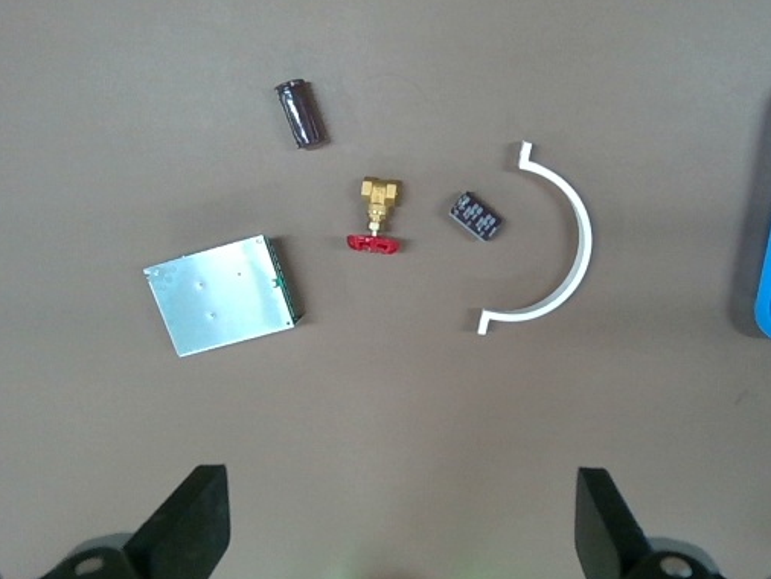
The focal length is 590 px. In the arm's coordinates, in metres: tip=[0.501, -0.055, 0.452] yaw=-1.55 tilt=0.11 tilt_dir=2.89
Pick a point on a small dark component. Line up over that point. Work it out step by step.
Small dark component: pixel (470, 211)
Where the gripper would land: (441, 253)
Gap right in the image: about 0.029 m
Gap up in the image: about 0.044 m
Image right, in the arm's axes = (cos(yaw), sin(yaw)) = (cos(-1.55), sin(-1.55)) = (0.021, -1.000)
Image up, in the arm's axes = (-sin(yaw), cos(yaw)) = (1.000, 0.021)
Move = gap right * image right + gap up * image up = 0.029 * (0.021, -1.000) + 0.044 * (1.000, 0.021) = (0.045, -0.028) m
Target = tip + move = (0.501, -0.055) + (0.045, -0.028) = (0.546, -0.083) m
Distance to move = sqrt(0.045^2 + (-0.028)^2) = 0.053 m
Lined up before moving (within 0.02 m)? 0.053 >= 0.02, so no
